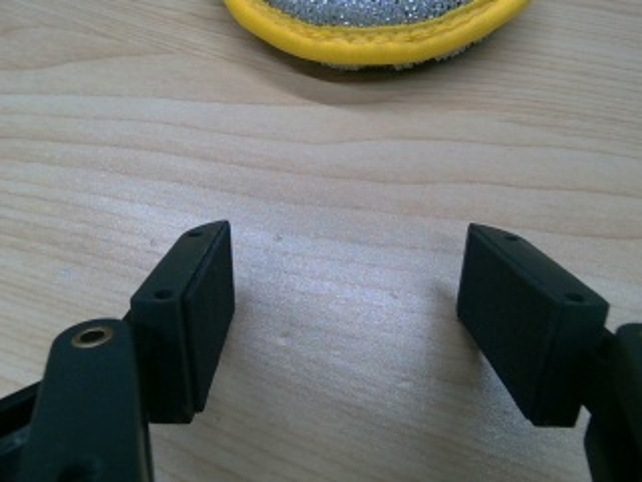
Report the depth value at the surface at (31, 239).
A) 7.2 centimetres B) 11.6 centimetres

B) 11.6 centimetres

quick q: the surface at (287, 239) under 6 centimetres from the cam?
A) No B) Yes

A) No

the surface at (330, 227) vs the surface at (348, 113), which is further away
A) the surface at (330, 227) B) the surface at (348, 113)

B) the surface at (348, 113)

the surface at (15, 33) or the surface at (398, 282) nearer to camera
A) the surface at (15, 33) B) the surface at (398, 282)

B) the surface at (398, 282)

Estimate the distance that separates the surface at (287, 239) and the surface at (31, 239).
A) 3.6 centimetres B) 13.6 centimetres C) 7.0 centimetres

C) 7.0 centimetres

How far away does the surface at (496, 117) sit from the point where this was shot?
A) 24.0 centimetres B) 4.9 centimetres C) 14.1 centimetres D) 8.3 centimetres

C) 14.1 centimetres

